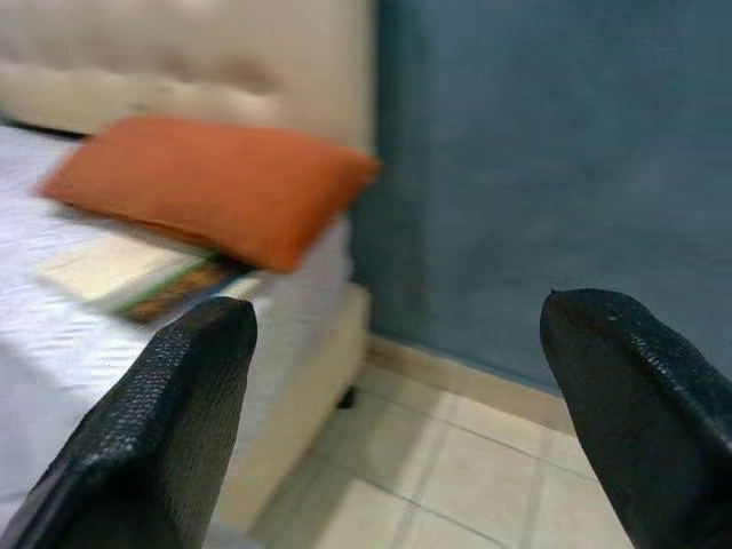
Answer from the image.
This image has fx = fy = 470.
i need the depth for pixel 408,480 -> 888 millimetres
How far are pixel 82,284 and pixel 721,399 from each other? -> 713 millimetres
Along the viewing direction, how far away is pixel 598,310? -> 79 millimetres
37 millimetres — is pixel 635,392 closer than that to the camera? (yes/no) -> No
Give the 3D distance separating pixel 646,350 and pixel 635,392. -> 7 millimetres
